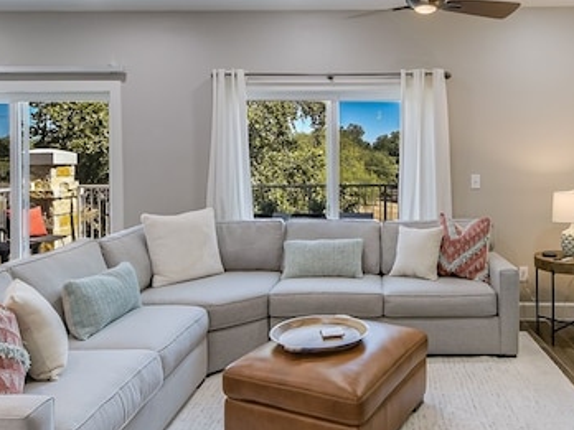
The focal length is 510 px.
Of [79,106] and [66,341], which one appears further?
[79,106]

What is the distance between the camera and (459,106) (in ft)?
13.9

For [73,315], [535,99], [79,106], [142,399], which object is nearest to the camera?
[142,399]

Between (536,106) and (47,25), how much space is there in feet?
14.2

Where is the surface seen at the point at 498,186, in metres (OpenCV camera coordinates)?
(1.86, -0.24, 4.25)

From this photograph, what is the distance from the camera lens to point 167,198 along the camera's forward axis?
4.79m

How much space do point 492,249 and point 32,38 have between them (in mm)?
4363

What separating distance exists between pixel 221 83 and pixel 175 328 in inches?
91.3

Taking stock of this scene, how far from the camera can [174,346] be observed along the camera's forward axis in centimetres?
281

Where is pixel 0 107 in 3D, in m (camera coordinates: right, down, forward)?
(-2.50, -0.98, 5.04)

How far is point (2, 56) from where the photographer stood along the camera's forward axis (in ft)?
16.0

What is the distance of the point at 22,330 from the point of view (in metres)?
2.32

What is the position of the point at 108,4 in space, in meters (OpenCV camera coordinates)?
(-1.44, -1.76, 4.46)

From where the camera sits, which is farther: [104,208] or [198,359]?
[104,208]

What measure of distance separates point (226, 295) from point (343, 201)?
160cm

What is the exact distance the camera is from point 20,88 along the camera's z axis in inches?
192

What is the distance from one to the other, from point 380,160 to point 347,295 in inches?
60.5

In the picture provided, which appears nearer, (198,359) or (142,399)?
(142,399)

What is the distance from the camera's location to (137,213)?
4836 mm

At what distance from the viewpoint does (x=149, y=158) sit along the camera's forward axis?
4.78m

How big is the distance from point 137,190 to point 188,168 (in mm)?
492

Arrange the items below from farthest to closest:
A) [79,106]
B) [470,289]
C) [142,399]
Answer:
1. [79,106]
2. [470,289]
3. [142,399]

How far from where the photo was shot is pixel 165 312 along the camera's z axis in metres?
3.20
